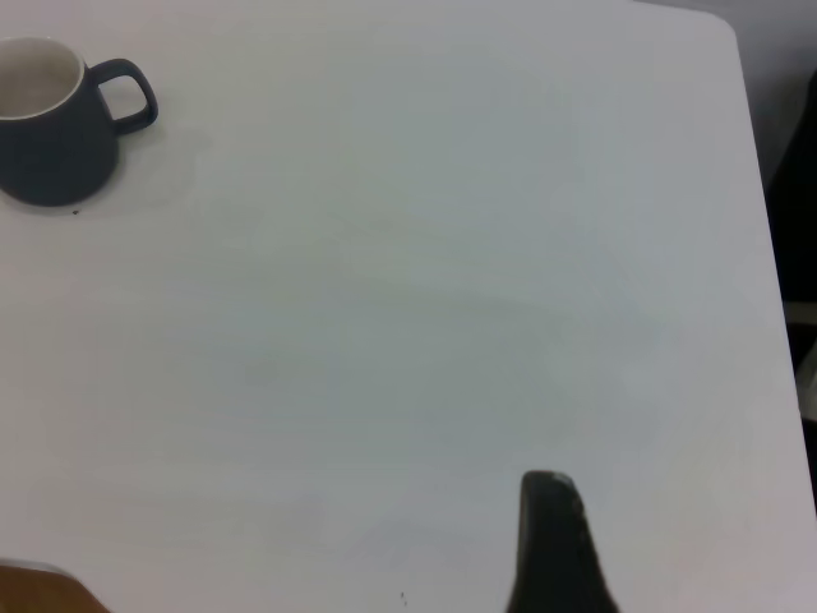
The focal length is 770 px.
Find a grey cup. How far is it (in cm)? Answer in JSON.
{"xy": [52, 139], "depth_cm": 49.9}
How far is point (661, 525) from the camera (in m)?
0.479
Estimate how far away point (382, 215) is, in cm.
57.7
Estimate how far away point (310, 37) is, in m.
0.662
